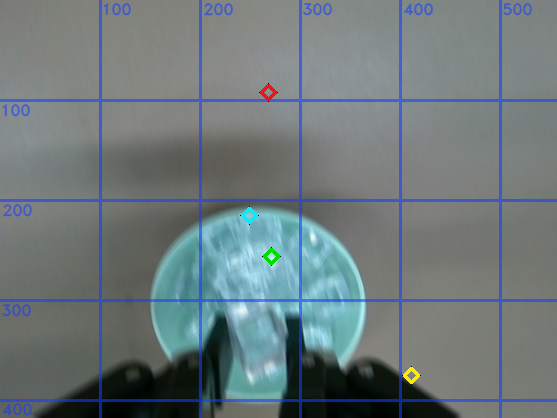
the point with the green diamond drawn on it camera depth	21.8 centimetres
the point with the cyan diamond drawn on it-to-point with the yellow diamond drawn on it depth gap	8.7 centimetres
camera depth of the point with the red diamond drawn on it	23.0 centimetres
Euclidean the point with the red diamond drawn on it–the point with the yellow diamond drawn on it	26.2 centimetres
